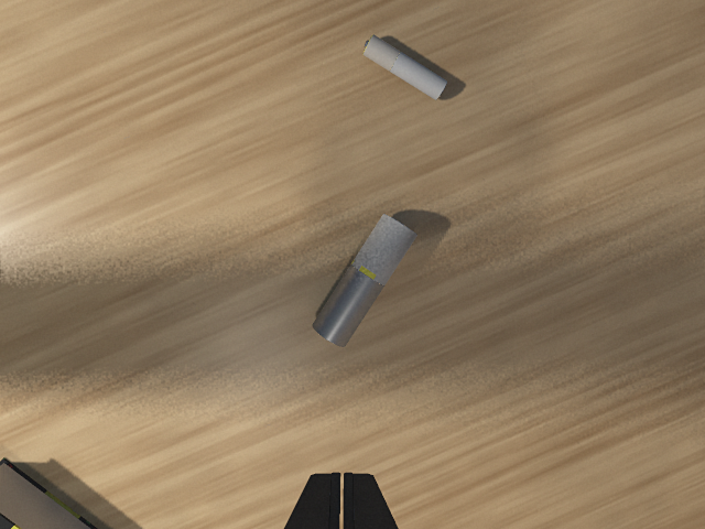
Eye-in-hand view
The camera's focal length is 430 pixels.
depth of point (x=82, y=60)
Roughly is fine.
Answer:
209 mm
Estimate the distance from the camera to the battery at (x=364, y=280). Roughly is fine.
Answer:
214 mm
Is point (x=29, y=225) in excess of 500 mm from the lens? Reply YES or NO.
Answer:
NO
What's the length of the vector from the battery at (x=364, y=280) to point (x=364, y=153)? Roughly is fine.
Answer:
68 mm
